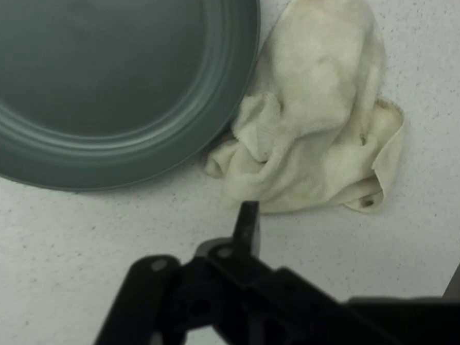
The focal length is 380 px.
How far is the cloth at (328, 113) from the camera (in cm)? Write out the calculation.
True size ≈ 18.5 cm
Opposite edges: (279, 213), (374, 21)
Size in the image = √((374 - 279)² + (213 - 21)²) = 214 px
Distance from the camera = focal length · true size / size in the image = 380 · 18.5 / 214 = 32.9 cm
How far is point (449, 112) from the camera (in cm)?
37.9
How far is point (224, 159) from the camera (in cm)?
31.3
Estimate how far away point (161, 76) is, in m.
0.299
